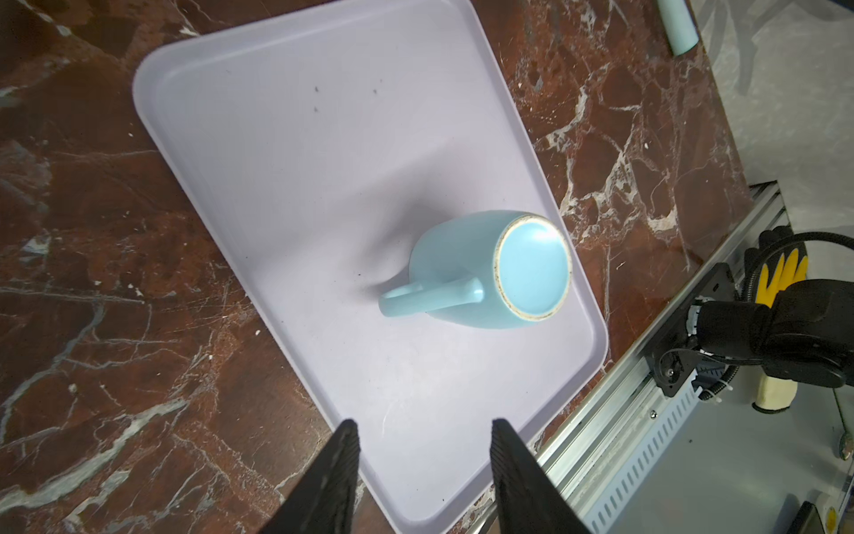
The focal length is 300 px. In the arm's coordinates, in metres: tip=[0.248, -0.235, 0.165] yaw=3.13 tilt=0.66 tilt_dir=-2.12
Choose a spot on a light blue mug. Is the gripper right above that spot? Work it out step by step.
Light blue mug: at (490, 264)
Where the gripper would land: (350, 353)
Error right in the picture: about 0.058 m
Error up in the picture: about 0.057 m
Picture right, in the arm's axes = (cos(yaw), sin(yaw)) = (cos(3.13), sin(3.13)) = (-1.000, 0.012)
Picture up, in the arm's axes = (-sin(yaw), cos(yaw)) = (-0.012, -1.000)
Move = error right * picture right + error up * picture up = 0.058 * (-1.000, 0.012) + 0.057 * (-0.012, -1.000) = (-0.059, -0.056) m
Target = tip + move = (0.248, -0.235) + (-0.059, -0.056) = (0.189, -0.291) m
Length of the move = sqrt((-0.059)^2 + (-0.056)^2) = 0.081 m
Lined up (within 0.02 m)? 0.081 >= 0.02, so no
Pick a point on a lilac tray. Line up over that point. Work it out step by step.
Lilac tray: at (333, 123)
Where the gripper would land: (350, 353)
Error right in the picture: about -0.017 m
Error up in the picture: about 0.166 m
Picture right, in the arm's axes = (cos(yaw), sin(yaw)) = (cos(3.13), sin(3.13)) = (-1.000, 0.012)
Picture up, in the arm's axes = (-sin(yaw), cos(yaw)) = (-0.012, -1.000)
Move = error right * picture right + error up * picture up = -0.017 * (-1.000, 0.012) + 0.166 * (-0.012, -1.000) = (0.015, -0.166) m
Target = tip + move = (0.248, -0.235) + (0.015, -0.166) = (0.263, -0.401) m
Length of the move = sqrt(0.015^2 + (-0.166)^2) = 0.167 m
Lined up already (within 0.02 m)? 0.167 >= 0.02, so no
